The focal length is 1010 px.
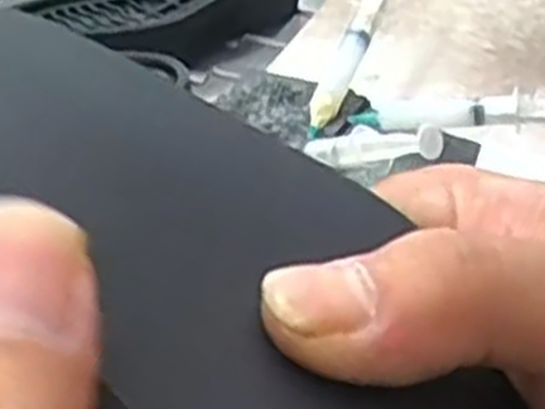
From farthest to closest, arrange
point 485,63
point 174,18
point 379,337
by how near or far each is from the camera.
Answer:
point 174,18 > point 485,63 > point 379,337

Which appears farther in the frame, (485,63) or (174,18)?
(174,18)

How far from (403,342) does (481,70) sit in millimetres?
574

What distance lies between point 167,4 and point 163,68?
13.0 centimetres

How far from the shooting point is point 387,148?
473 millimetres

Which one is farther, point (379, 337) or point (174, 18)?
point (174, 18)

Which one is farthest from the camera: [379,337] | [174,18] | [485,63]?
[174,18]

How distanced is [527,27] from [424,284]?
637 mm

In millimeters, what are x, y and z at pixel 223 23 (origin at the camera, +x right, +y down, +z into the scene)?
(-40, -151, 841)

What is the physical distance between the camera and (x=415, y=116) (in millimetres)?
572

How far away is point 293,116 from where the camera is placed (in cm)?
60.2

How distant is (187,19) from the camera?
2.691ft

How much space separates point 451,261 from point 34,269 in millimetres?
68

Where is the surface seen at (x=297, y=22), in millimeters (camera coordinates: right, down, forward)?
(22, -163, 896)

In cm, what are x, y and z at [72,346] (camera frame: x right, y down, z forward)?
(-2.4, 1.7, 12.3)

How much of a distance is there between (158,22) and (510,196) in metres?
0.66

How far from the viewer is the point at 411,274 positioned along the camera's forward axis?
161 millimetres

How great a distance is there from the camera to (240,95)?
2.034 ft

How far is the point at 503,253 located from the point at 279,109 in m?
0.45

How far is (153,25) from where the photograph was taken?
813 millimetres

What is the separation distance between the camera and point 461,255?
16.1 cm

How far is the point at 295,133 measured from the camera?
0.59 metres

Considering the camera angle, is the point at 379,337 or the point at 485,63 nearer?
the point at 379,337
